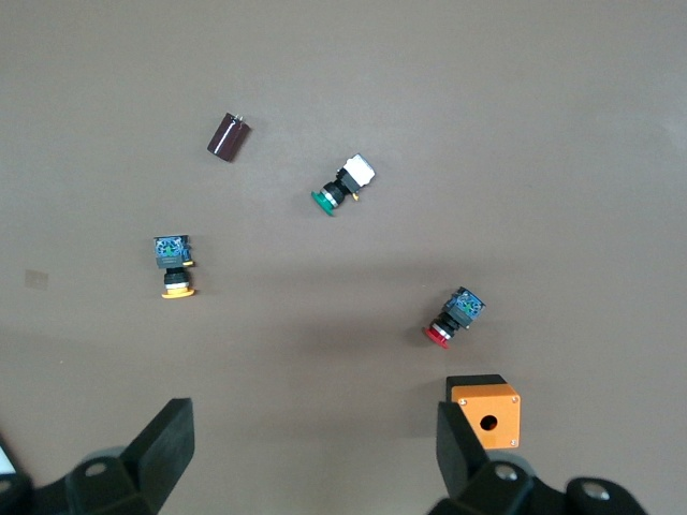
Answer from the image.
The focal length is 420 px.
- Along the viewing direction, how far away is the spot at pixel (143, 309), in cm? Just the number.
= 55
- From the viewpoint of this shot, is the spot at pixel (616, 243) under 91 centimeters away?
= yes
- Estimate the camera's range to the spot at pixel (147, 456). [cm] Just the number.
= 11
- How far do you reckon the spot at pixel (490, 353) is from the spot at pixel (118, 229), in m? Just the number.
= 0.52
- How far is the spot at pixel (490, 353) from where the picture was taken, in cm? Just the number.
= 56
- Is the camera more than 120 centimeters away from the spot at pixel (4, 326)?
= no
